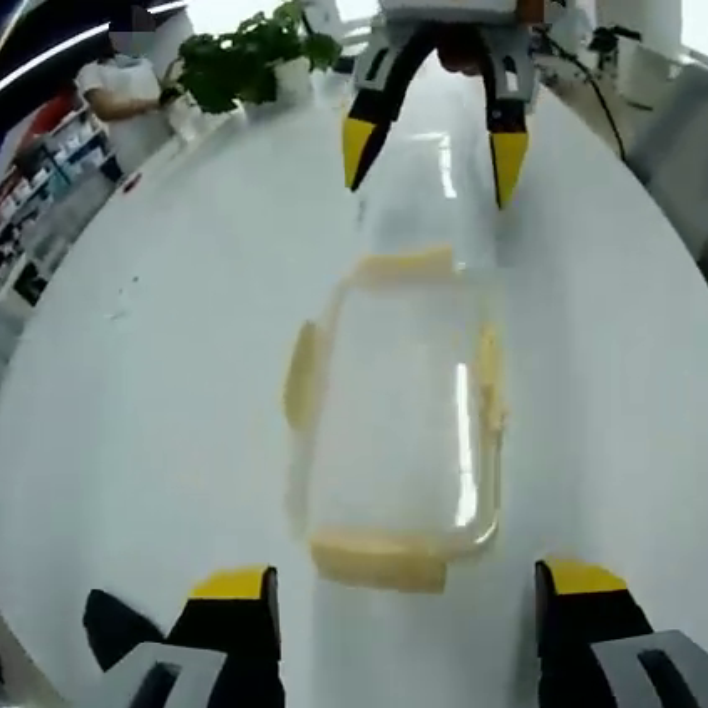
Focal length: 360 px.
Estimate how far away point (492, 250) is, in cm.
23.7
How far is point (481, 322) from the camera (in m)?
0.211
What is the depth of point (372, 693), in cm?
13.2
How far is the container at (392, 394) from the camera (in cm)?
20.7
